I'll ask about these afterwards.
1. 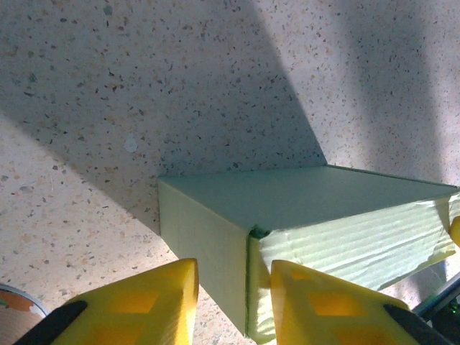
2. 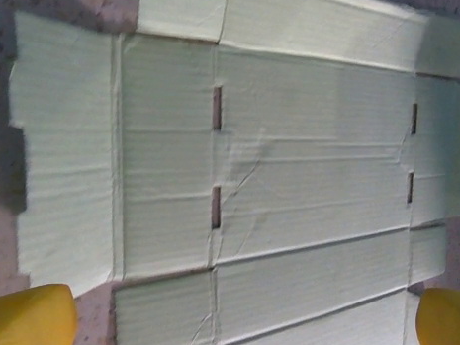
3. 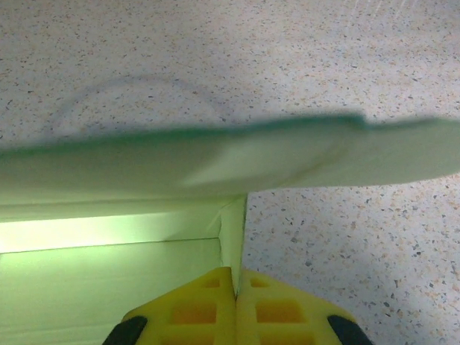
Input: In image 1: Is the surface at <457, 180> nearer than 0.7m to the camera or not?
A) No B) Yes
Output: B
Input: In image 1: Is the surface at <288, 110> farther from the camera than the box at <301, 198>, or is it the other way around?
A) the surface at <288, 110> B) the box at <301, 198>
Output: A
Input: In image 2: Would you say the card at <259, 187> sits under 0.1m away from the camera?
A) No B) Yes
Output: A
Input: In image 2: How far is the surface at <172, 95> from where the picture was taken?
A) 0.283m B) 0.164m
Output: B
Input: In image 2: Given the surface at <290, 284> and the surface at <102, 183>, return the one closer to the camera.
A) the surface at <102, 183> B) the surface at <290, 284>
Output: A
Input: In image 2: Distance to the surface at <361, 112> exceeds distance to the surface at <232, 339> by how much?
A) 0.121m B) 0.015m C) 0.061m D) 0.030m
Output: D
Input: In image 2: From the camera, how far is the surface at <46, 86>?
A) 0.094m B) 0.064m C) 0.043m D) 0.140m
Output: D
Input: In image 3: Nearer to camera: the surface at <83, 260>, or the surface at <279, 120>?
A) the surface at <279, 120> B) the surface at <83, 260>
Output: B
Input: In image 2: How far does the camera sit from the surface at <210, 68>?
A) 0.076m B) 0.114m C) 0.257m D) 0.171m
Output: D
